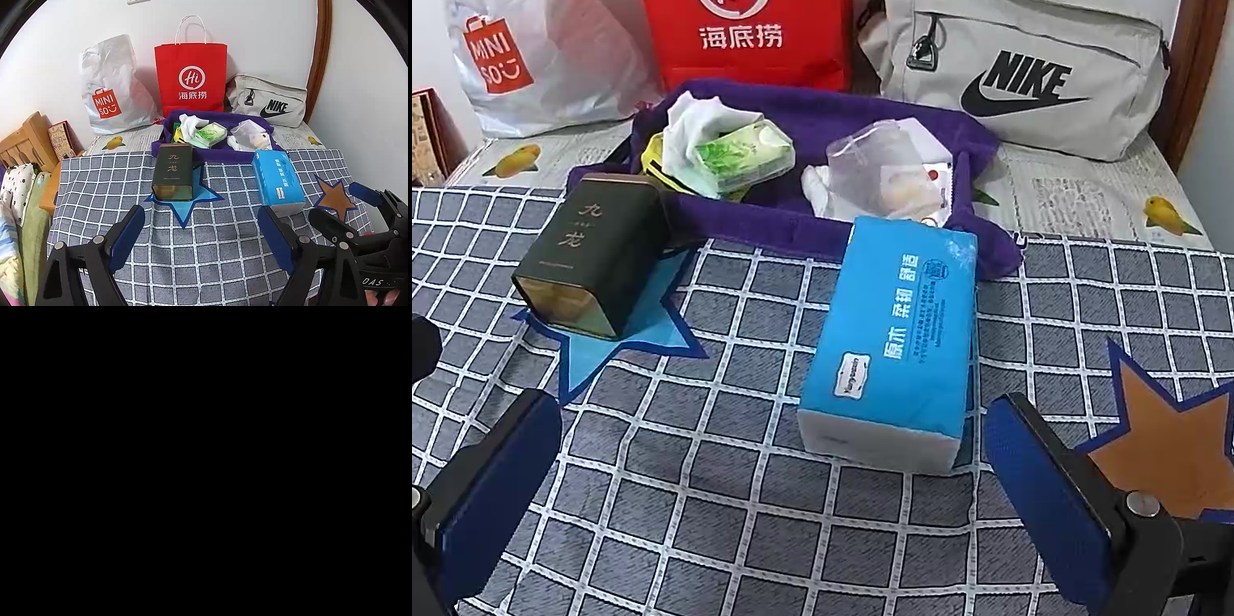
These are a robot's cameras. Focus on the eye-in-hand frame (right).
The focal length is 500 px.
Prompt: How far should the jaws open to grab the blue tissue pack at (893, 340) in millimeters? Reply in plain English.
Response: 90 millimeters, roughly.

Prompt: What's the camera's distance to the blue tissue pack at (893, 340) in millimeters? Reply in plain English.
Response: About 266 millimeters.

